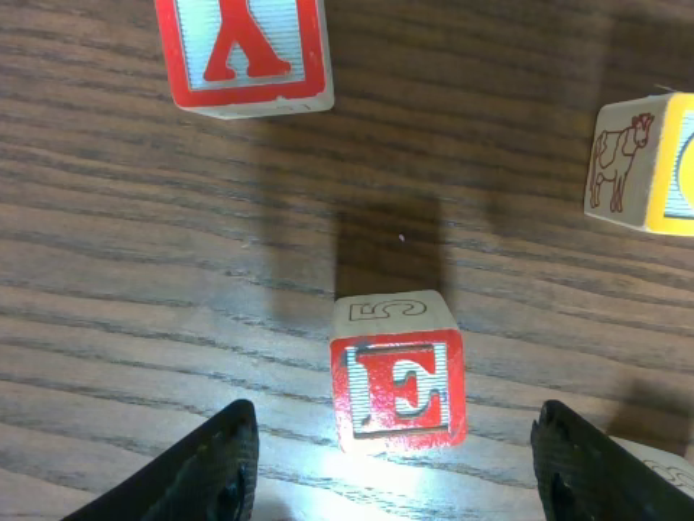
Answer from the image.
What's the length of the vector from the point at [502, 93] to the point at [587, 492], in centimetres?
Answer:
10 cm
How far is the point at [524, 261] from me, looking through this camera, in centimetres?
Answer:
13 cm
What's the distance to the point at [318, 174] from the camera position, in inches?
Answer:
5 in
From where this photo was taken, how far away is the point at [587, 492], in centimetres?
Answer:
6 cm
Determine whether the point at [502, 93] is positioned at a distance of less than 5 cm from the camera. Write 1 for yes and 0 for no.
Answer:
0
